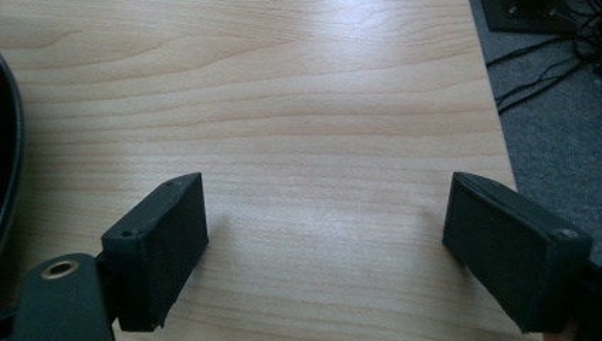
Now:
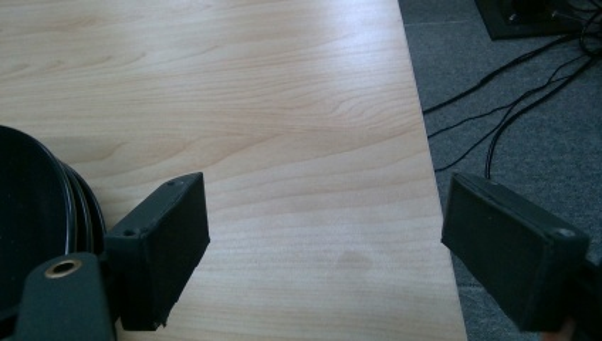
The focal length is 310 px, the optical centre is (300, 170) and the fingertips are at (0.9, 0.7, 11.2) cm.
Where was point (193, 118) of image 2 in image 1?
[176, 11]
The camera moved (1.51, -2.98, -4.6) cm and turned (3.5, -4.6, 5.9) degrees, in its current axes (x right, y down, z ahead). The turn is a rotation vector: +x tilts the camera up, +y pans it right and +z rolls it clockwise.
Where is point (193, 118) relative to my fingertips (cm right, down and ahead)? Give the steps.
Same point in image 1: (176, 11)
Lens distortion: small
Without the rotation = (176, 11) rotated by (-3.5, 4.6, -5.9) degrees = (193, 50)
Parallax in y = 50 - 118 = -68 px
Pixels from centre = 50 - 170 = -120 px
Depth = (focal length * move down - pixels from centre * move ahead) / parallax = (310 * (-2.98) - (-120) * (-4.6)) / (-68) = (-923.8 - 552) / (-68) = -1475.8 / (-68) = 21.7 cm
Right of the camera = (x - centre x) * depth / focal length = (193 - 300) * 21.7 / 310 = -7.5 cm
Down from the camera = (y - centre y) * depth / focal length = (118 - 170) * 21.7 / 310 = -3.6 cm
From the fingertips = (right, down, depth) - fingertips = (-7.5, -3.6, 21.7) - (0.9, 0.7, 11.2) = (-8.4, -4.3, 10.5) cm
If I closed now, would that point be between the fingertips? no
